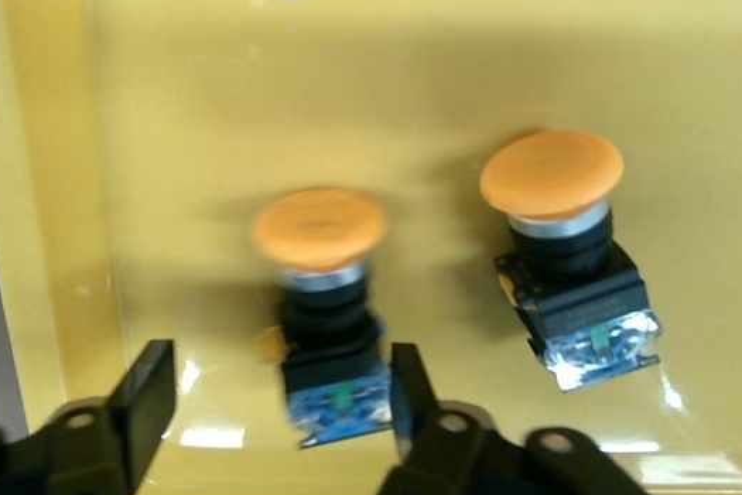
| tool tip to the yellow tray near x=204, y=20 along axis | 1 cm |
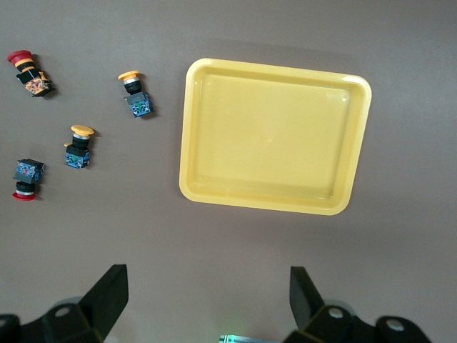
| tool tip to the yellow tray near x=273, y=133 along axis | 38 cm |
